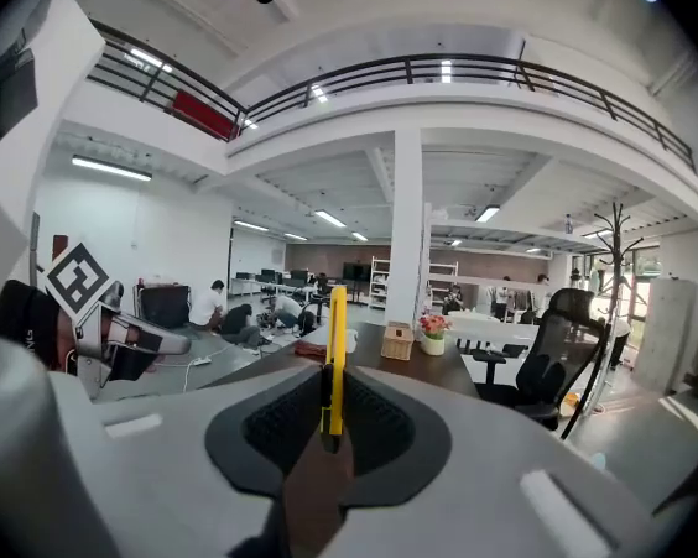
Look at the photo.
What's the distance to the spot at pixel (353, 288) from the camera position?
The estimated depth of the spot at pixel (353, 288) from the camera is 5.55 m.
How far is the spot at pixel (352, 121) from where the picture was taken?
As far as I can tell, the spot at pixel (352, 121) is 1.37 m from the camera.
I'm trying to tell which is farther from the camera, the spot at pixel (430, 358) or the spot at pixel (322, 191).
Depth comparison of the spot at pixel (430, 358) and the spot at pixel (322, 191): the farther is the spot at pixel (322, 191).
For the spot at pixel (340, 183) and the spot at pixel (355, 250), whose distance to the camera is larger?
Between the spot at pixel (355, 250) and the spot at pixel (340, 183), the one that lies farther from the camera is the spot at pixel (355, 250).
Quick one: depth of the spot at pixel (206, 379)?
The spot at pixel (206, 379) has a depth from the camera of 1.29 m.
